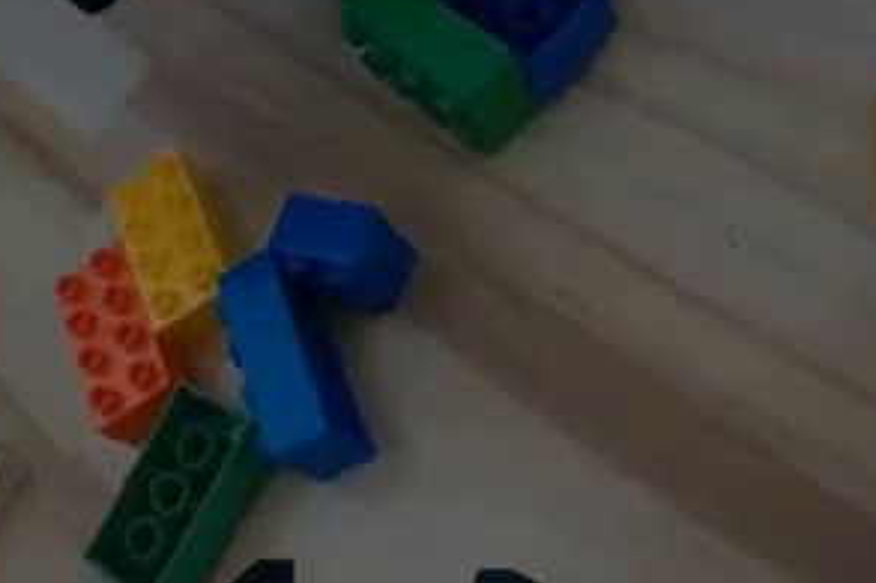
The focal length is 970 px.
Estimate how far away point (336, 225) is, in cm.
28.1
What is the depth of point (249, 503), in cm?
30.4
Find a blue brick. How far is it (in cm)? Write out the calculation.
Pixel: (297, 393)
Endpoints: (248, 261), (329, 476)
Apparent size = √((329 - 248)² + (476 - 261)²) = 230 px
Actual size ≈ 6.9 cm
Distance from the camera = focal length × actual size / apparent size = 970 × 6.9 / 230 = 29.1 cm
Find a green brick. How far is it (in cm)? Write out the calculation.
Pixel: (429, 52)
Endpoints: (405, 93), (465, 18)
Apparent size = √((465 - 405)² + (93 - 18)²) = 96 px
Actual size ≈ 2.7 cm
Distance from the camera = focal length × actual size / apparent size = 970 × 2.7 / 96 = 27.3 cm
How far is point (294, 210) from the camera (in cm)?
29.0
